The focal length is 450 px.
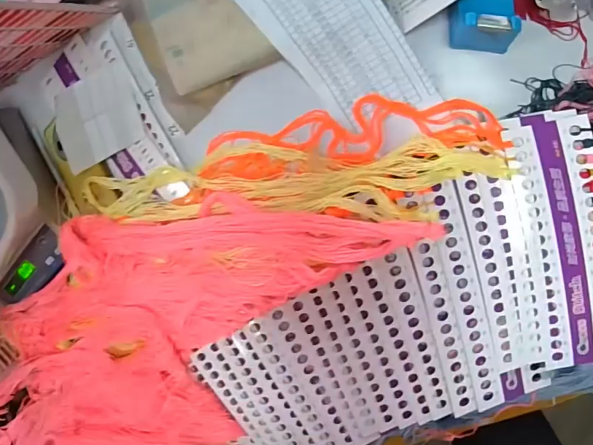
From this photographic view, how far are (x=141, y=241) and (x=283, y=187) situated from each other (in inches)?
6.59

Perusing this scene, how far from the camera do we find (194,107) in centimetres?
46.2

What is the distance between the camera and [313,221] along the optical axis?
42.4 centimetres

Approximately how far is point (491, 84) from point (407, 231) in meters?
0.171

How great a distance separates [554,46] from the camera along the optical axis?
37.6cm

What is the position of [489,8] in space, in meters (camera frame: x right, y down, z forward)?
(0.160, -0.198, 0.341)

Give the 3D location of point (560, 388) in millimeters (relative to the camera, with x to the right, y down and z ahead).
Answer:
(291, 179, 410)

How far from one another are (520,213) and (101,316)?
19.76 inches

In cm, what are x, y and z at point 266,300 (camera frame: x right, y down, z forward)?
(-3.1, 7.8, 45.0)

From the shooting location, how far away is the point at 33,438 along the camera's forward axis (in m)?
0.518

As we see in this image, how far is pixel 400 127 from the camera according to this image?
1.384ft

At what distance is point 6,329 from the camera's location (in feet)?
1.833

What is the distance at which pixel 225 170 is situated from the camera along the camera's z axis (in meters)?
0.471

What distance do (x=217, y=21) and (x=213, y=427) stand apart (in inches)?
18.01

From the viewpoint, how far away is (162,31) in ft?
1.378

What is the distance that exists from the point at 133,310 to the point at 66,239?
0.397 feet

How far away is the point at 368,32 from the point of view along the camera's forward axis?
0.393 m
